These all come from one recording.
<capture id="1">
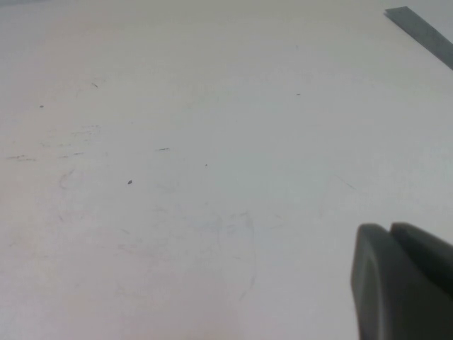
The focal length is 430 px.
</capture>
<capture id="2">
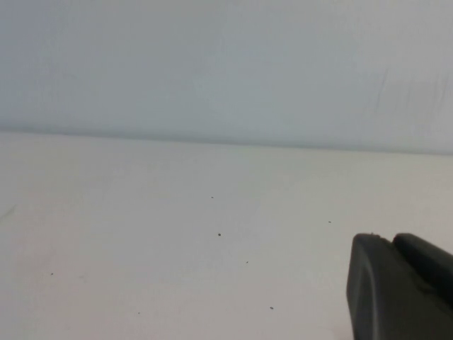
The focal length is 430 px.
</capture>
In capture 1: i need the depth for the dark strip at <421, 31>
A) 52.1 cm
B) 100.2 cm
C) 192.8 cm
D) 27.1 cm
A) 52.1 cm

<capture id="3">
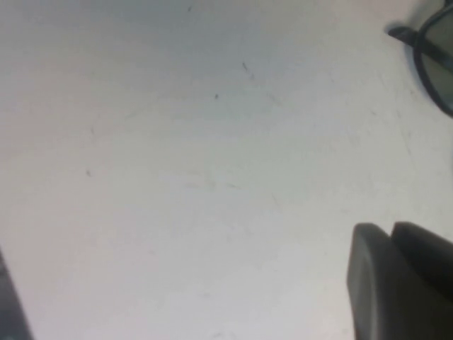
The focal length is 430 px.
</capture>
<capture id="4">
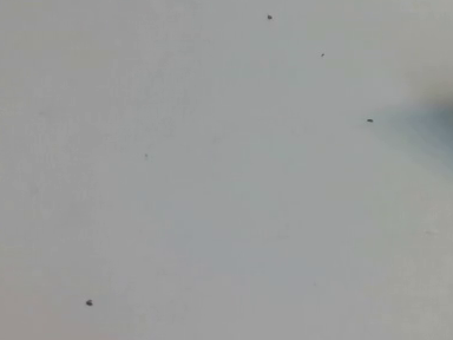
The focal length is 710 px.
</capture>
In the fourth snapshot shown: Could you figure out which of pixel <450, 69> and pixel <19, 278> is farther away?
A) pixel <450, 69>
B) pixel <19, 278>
A) pixel <450, 69>

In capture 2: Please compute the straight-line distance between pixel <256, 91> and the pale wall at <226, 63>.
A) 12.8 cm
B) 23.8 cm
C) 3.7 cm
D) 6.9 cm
D) 6.9 cm

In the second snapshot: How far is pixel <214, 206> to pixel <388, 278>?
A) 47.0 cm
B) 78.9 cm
A) 47.0 cm

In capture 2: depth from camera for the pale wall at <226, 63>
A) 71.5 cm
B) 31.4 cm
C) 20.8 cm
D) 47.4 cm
A) 71.5 cm

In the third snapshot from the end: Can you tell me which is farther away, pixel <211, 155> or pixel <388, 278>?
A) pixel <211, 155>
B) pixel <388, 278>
A) pixel <211, 155>

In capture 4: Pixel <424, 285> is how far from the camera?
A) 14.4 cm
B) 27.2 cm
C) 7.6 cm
B) 27.2 cm

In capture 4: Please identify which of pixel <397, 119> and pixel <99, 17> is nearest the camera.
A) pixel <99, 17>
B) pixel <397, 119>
B) pixel <397, 119>

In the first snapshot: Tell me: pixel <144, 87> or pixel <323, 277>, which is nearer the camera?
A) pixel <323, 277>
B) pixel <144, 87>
A) pixel <323, 277>

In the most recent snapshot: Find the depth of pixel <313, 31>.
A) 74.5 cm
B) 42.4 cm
B) 42.4 cm

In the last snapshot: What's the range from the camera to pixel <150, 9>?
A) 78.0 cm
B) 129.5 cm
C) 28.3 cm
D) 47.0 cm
D) 47.0 cm

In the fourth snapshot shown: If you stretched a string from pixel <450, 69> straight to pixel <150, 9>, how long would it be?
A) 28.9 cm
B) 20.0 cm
B) 20.0 cm

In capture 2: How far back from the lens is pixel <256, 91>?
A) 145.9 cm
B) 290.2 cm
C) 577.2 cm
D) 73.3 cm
D) 73.3 cm

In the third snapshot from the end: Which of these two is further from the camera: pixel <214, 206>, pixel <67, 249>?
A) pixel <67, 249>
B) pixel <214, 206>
B) pixel <214, 206>

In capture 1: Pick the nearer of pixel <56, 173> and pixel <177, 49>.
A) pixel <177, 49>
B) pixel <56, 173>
B) pixel <56, 173>

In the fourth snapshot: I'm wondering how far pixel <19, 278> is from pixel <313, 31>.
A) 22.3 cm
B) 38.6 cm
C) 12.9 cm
A) 22.3 cm

